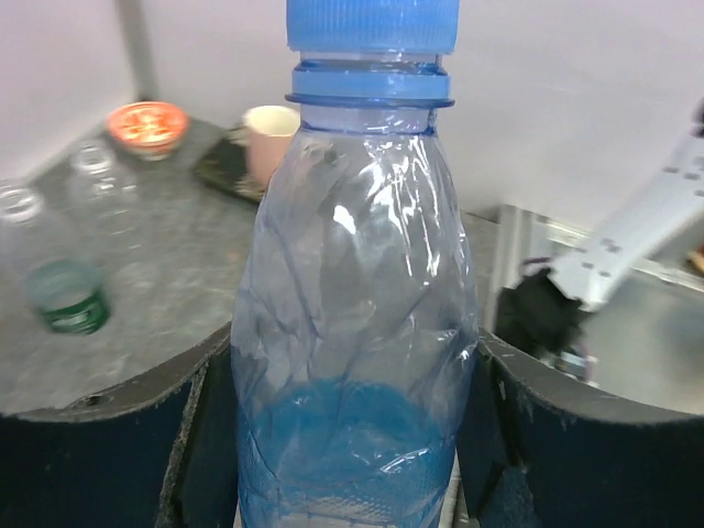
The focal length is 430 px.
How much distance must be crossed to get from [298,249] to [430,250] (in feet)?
0.088

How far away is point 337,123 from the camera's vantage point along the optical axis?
0.280ft

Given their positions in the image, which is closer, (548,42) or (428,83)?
(428,83)

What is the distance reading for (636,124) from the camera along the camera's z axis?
0.628 metres

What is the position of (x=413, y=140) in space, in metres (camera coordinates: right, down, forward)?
(0.011, -0.026, 0.088)

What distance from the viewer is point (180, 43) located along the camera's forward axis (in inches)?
29.90

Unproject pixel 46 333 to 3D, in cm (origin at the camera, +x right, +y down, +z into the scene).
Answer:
(-36.3, 7.9, 49.5)

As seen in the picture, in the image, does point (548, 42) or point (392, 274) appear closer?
point (392, 274)

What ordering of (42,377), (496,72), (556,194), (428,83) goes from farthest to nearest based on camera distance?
1. (556,194)
2. (496,72)
3. (42,377)
4. (428,83)

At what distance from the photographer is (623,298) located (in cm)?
68.9

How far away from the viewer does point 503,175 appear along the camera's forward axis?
2.460ft

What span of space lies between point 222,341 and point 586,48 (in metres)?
0.663

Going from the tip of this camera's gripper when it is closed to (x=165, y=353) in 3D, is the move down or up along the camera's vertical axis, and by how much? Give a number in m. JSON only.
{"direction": "down", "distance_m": 0.085}

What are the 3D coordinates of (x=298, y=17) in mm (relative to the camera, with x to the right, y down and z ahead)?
(-11, -46, 79)

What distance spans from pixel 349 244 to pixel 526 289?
0.455 meters

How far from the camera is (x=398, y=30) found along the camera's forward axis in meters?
0.075

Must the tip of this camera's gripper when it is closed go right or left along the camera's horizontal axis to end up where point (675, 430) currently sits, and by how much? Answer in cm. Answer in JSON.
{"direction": "right", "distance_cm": 2.6}

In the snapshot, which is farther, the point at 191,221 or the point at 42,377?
the point at 191,221

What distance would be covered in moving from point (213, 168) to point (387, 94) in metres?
0.672

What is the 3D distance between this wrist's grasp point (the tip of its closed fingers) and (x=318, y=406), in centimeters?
6.3

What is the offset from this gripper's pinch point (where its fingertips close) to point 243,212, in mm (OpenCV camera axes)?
(-177, -101, 521)

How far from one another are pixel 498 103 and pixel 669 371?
46.6cm

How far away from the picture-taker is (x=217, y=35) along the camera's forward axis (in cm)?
73.0

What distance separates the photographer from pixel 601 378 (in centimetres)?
58.4

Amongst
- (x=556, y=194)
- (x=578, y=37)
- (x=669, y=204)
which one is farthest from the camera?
(x=556, y=194)

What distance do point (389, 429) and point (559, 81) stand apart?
0.673 meters

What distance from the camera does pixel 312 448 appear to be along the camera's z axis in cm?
8.7
